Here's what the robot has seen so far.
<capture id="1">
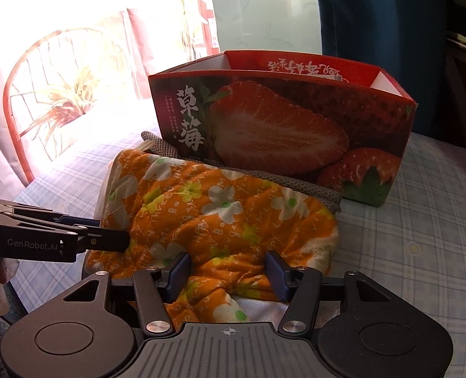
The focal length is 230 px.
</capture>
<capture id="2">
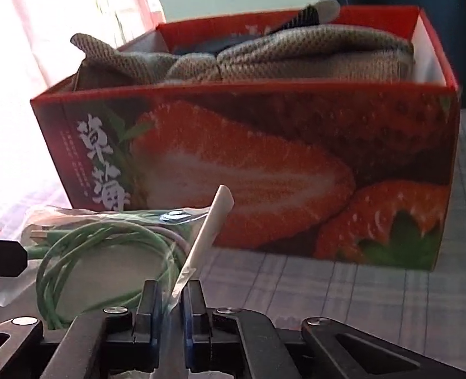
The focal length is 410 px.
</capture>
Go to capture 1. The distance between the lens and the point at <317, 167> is 24 centimeters.
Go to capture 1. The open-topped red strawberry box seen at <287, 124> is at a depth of 23 centimeters.
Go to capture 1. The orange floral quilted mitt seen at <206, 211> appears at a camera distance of 17 centimeters.
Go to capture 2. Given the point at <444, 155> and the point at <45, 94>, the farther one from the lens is the point at <45, 94>.
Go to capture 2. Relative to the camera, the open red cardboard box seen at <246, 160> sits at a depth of 26 centimeters.
